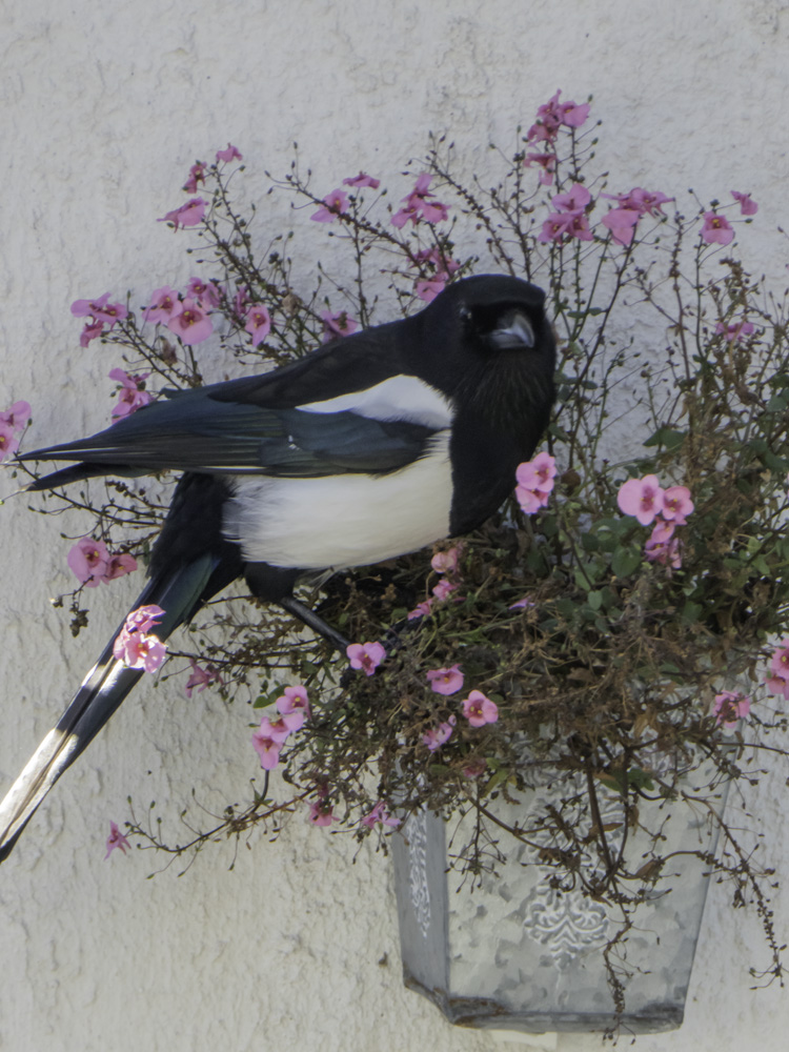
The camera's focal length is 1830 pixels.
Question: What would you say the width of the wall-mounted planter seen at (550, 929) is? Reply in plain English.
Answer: The wall-mounted planter seen at (550, 929) is roughly 13.5 cm across.

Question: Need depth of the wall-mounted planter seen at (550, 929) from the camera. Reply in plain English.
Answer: From the lens, the wall-mounted planter seen at (550, 929) is about 82.9 cm away.

